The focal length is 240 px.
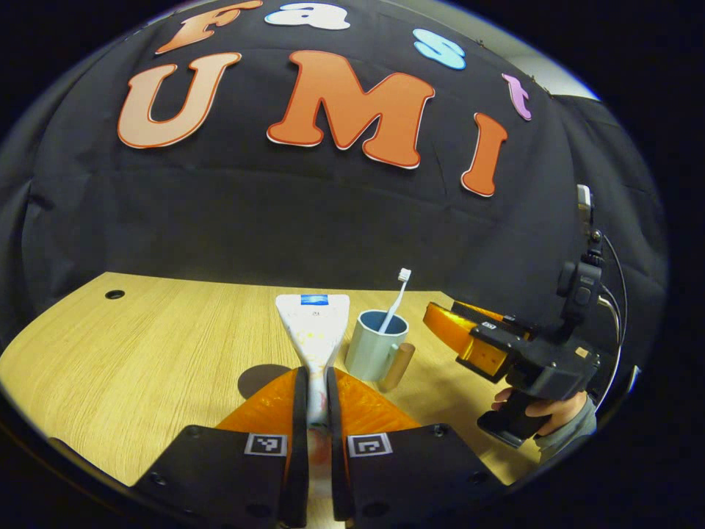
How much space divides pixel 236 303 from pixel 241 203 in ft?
0.854

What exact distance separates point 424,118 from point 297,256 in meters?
0.523

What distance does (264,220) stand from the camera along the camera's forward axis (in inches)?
19.25

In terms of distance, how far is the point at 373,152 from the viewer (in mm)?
480

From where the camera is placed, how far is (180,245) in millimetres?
440

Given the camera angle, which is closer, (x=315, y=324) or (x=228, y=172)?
(x=315, y=324)

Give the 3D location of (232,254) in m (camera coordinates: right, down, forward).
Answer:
(-0.283, -0.029, 0.505)

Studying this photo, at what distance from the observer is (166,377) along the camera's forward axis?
0.224m

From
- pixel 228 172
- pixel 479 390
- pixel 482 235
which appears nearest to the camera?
pixel 479 390

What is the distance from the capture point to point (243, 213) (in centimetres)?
46.3

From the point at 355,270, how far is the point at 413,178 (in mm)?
315

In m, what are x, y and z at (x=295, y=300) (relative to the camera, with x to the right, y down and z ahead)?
(-0.037, 0.027, 0.150)

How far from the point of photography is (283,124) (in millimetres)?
389

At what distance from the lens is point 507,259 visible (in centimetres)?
60.9

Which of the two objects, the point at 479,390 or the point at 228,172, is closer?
the point at 479,390

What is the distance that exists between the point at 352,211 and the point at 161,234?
463 mm

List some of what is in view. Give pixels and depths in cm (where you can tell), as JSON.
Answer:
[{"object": "pale blue cup", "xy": [373, 349], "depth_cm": 32.1}, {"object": "wooden desktop", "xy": [139, 353], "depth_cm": 24.1}, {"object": "wooden handle", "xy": [396, 366], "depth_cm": 29.4}, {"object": "white toothbrush", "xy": [396, 297]}, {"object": "white toothpaste tube", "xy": [312, 327], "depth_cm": 13.9}, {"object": "dark round coaster", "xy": [257, 380], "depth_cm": 29.0}]

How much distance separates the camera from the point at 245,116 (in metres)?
0.355
